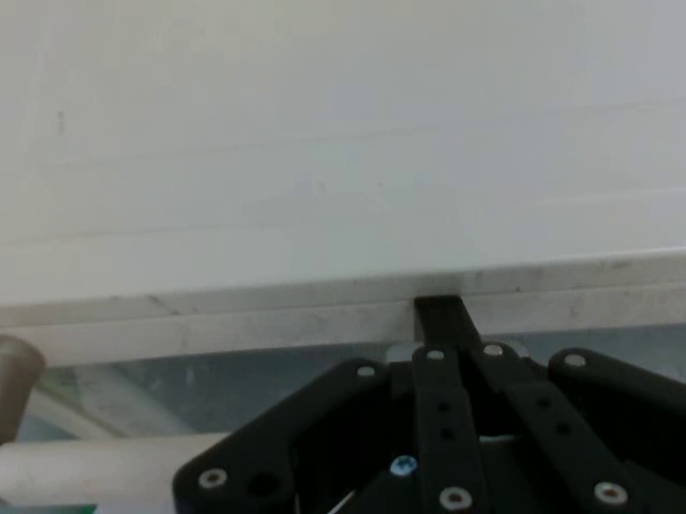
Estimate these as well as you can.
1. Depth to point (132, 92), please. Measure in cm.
I'd say 24.0 cm.
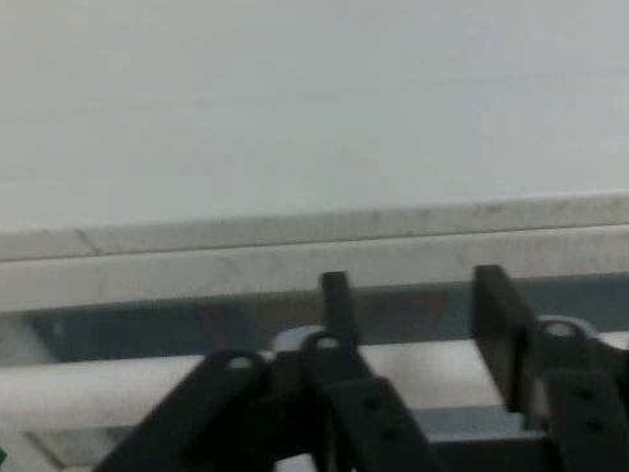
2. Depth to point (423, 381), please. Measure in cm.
I'd say 25.0 cm.
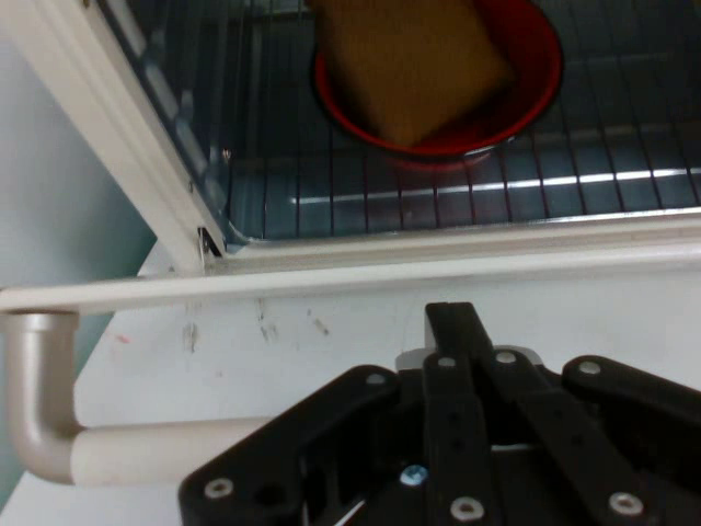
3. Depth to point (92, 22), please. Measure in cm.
I'd say 26.9 cm.
